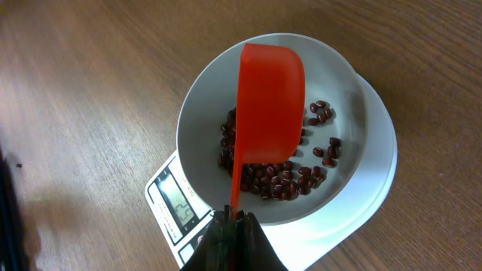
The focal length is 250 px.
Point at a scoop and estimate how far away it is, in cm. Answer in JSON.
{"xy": [269, 105], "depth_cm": 10.3}
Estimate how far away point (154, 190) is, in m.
0.254
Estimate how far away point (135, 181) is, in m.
0.290
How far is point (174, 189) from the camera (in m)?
0.241
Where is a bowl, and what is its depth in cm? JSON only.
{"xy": [334, 86], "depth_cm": 16.1}
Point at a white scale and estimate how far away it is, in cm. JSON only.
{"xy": [183, 214], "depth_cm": 23.1}
